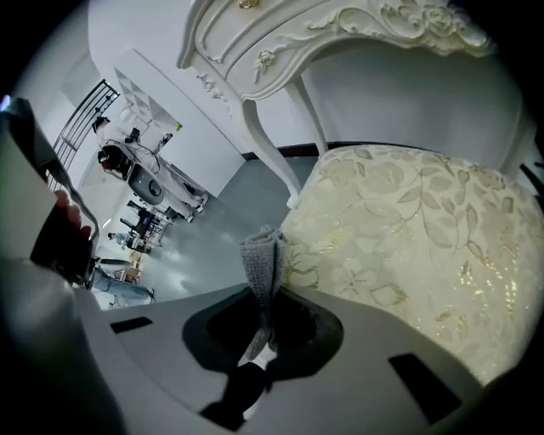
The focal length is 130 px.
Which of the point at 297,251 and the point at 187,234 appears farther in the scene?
the point at 187,234

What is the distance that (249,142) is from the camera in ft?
1.249

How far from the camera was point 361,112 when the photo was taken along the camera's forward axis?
1.340 feet

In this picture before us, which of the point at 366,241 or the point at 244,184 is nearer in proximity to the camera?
the point at 366,241

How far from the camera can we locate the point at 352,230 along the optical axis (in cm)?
9.3

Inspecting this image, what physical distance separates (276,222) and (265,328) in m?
0.736

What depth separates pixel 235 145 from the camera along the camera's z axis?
1297 mm

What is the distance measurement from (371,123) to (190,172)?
4.875 feet

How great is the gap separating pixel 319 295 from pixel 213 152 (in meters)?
1.507

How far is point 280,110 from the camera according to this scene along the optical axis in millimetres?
666

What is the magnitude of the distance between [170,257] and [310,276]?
2141 millimetres

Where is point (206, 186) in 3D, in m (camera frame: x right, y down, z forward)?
(-0.706, -0.355, 1.304)

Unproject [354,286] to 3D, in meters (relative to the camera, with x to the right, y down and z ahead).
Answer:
(0.059, 0.047, 0.073)

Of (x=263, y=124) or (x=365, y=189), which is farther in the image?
(x=263, y=124)

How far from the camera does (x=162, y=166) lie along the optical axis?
3.433ft

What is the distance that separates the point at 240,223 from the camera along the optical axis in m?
1.002

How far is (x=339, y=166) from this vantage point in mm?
131
